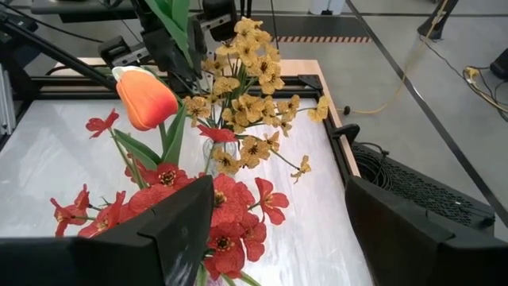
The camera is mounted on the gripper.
Input: Which half of the photo could be discarded by mistake without losing the green leaf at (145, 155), left or right?
A) left
B) right
Output: B
Input: Which way, right or left, should the robot turn its wrist to bring the green leaf to the middle of the picture?
A) left
B) right
Output: A
